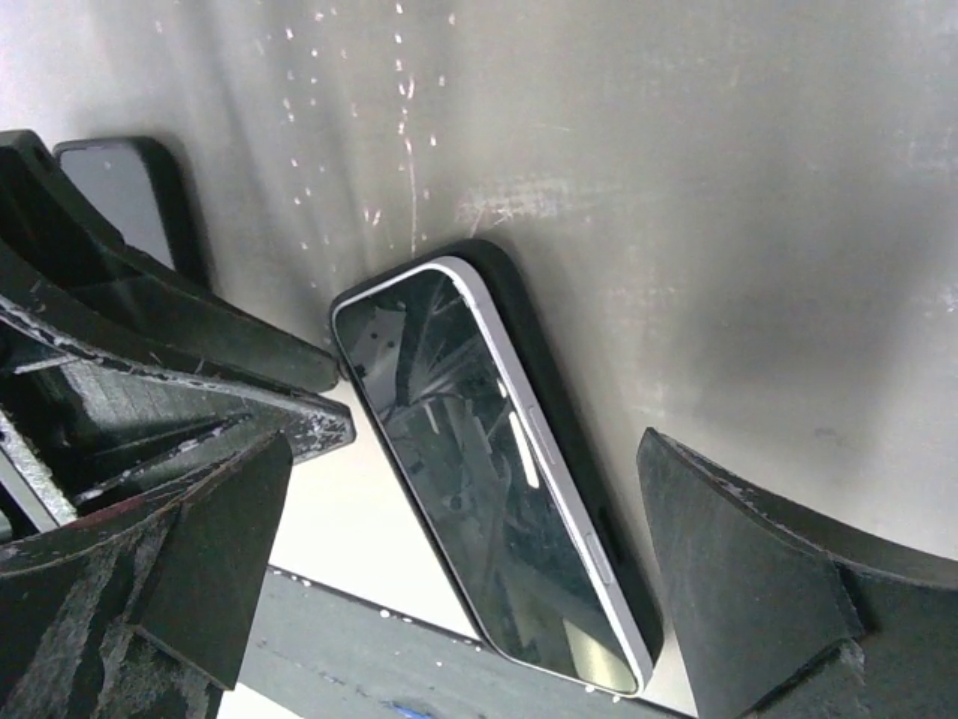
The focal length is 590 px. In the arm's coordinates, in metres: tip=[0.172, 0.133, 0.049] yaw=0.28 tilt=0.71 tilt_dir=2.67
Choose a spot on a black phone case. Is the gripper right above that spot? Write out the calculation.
Black phone case: at (490, 261)
Going straight down, the gripper lands at: (504, 411)
Gap right in the picture ≈ -0.012 m
Gap up in the picture ≈ 0.039 m
Picture right, in the arm's axes = (cos(yaw), sin(yaw)) = (cos(0.28), sin(0.28)) = (0.961, 0.276)
Picture up, in the arm's axes = (-sin(yaw), cos(yaw)) = (-0.276, 0.961)
Move = gap right × picture right + gap up × picture up = -0.012 × (0.961, 0.276) + 0.039 × (-0.276, 0.961) = (-0.022, 0.034) m
New position = tip + move = (0.172, 0.133) + (-0.022, 0.034) = (0.150, 0.167) m
Length of the move = √((-0.022)² + 0.034²) = 0.040 m
Lined up (within 0.02 m)? 0.040 ≥ 0.02, so no
